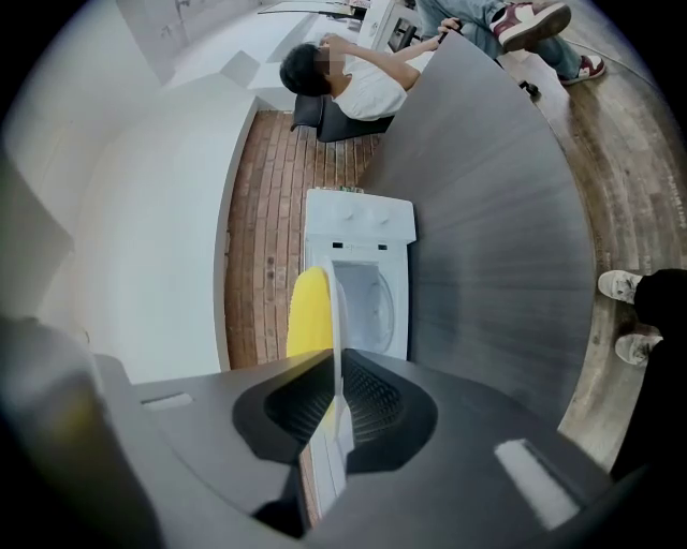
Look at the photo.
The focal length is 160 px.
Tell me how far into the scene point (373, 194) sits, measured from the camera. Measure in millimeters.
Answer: about 598 mm
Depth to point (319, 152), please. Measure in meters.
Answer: about 0.818 m
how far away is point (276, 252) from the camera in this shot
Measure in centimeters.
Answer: about 76.2 cm
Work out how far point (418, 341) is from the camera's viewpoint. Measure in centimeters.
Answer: about 33.5 cm
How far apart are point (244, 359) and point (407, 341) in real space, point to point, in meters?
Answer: about 0.804 m
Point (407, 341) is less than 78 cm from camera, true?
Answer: yes
